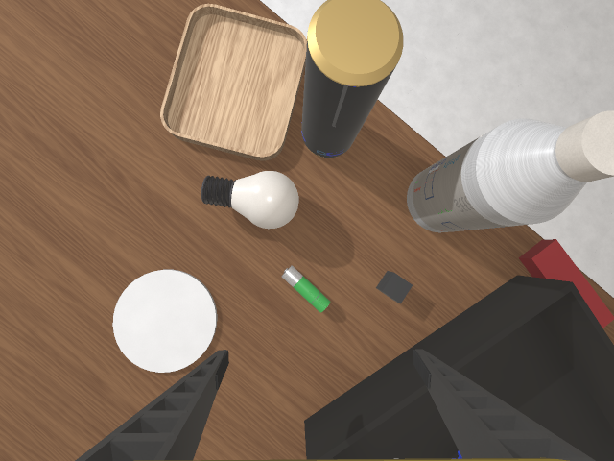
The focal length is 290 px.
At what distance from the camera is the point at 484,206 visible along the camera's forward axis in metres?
0.182

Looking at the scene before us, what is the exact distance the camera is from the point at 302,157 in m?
0.283

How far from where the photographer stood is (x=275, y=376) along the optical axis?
0.270m

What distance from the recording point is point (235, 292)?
10.75 inches

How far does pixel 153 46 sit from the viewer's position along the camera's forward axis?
11.14 inches

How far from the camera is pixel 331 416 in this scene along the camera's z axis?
0.251m

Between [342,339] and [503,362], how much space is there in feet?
0.520

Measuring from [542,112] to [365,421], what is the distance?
130.2 centimetres

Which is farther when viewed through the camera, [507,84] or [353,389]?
[507,84]

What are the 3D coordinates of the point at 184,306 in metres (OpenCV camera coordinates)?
(-0.114, 0.071, 0.266)

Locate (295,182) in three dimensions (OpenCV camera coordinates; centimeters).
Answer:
(-1.1, -4.7, 28.2)

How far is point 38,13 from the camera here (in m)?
0.280

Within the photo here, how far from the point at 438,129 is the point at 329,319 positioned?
3.240 feet

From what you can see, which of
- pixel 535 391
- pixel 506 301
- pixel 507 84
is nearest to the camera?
pixel 506 301

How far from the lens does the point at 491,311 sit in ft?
0.837

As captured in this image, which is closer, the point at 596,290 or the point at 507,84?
the point at 596,290

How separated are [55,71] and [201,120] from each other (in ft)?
0.491
